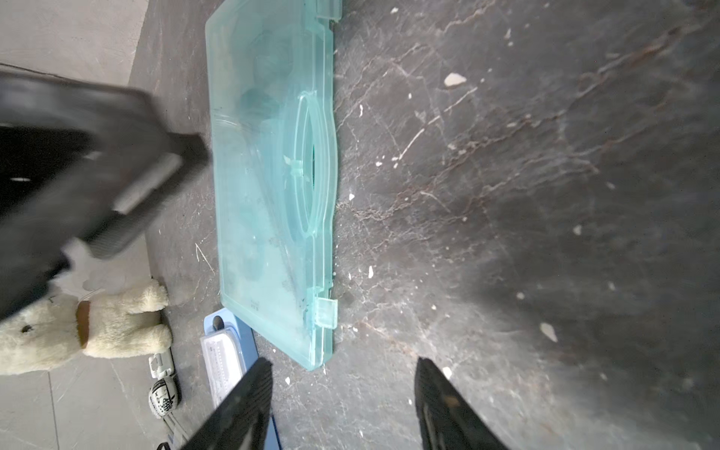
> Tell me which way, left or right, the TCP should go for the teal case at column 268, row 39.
Left
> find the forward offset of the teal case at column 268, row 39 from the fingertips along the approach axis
Around 165mm
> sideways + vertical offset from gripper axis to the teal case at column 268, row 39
Left: 61mm / up: 120mm
